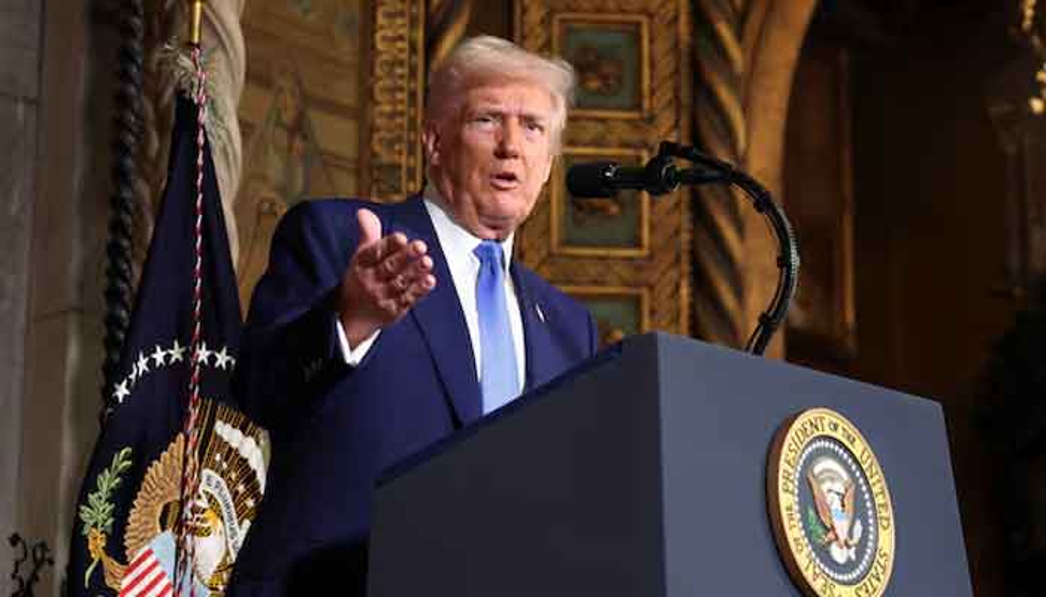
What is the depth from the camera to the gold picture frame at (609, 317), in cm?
1227.4
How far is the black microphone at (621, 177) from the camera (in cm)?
594.7
